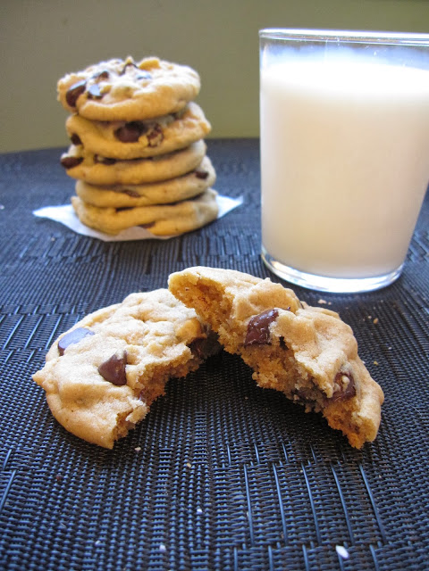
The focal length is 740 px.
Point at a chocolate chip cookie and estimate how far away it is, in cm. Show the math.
Location: (287, 345)
Edge pixels: (189, 268), (380, 418)
Span in the image = √((380 - 189)² + (418 - 268)²) = 243 px
True span ≈ 7.5 cm
Distance = focal length · true span / span in the image = 740 · 7.5 / 243 = 22.8 cm
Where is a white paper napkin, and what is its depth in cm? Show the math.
Location: (128, 234)
Edge pixels: (35, 214), (242, 202)
Span in the image = √((242 - 35)² + (214 - 202)²) = 207 px
True span ≈ 9.8 cm
Distance = focal length · true span / span in the image = 740 · 9.8 / 207 = 35.0 cm
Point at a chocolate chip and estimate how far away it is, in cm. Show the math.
Location: (72, 338)
Edge pixels: (58, 347), (89, 329)
Span in the image = √((89 - 58)² + (347 - 329)²) = 36 px
True span ≈ 1.2 cm
Distance = focal length · true span / span in the image = 740 · 1.2 / 36 = 24.7 cm
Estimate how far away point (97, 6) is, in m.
0.459
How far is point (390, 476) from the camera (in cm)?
21.2
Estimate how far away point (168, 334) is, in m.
0.238
